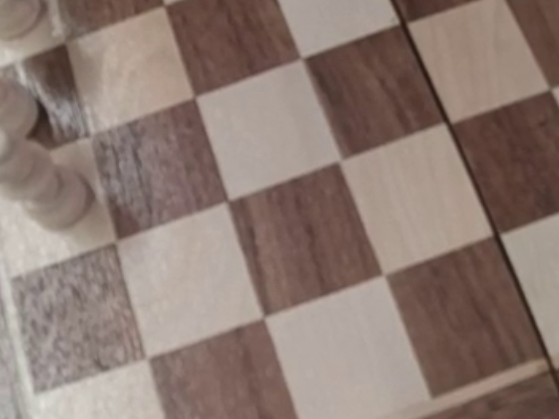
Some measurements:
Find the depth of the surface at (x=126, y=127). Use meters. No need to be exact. 0.21 m
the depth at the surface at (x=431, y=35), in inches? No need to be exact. 8 in
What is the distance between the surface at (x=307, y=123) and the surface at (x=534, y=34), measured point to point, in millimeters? 65 mm
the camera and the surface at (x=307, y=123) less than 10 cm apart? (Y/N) N
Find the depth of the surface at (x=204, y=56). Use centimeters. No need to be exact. 21 cm
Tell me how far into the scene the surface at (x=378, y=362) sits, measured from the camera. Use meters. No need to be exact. 0.18 m
